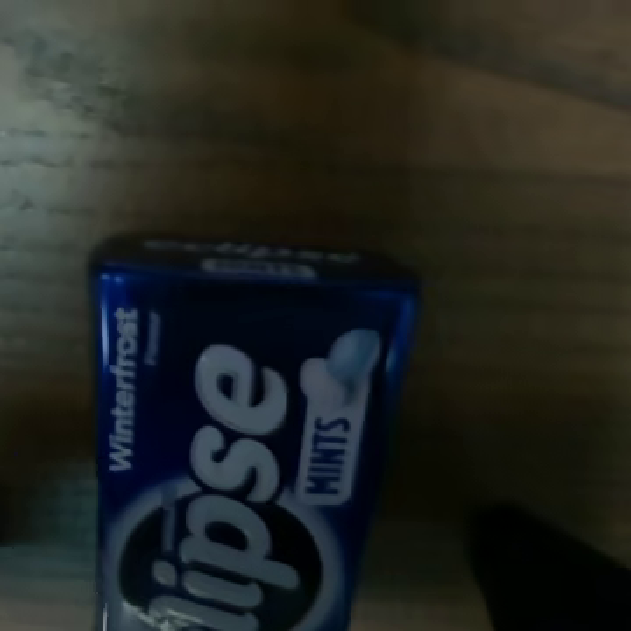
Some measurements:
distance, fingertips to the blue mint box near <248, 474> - 0.03 meters
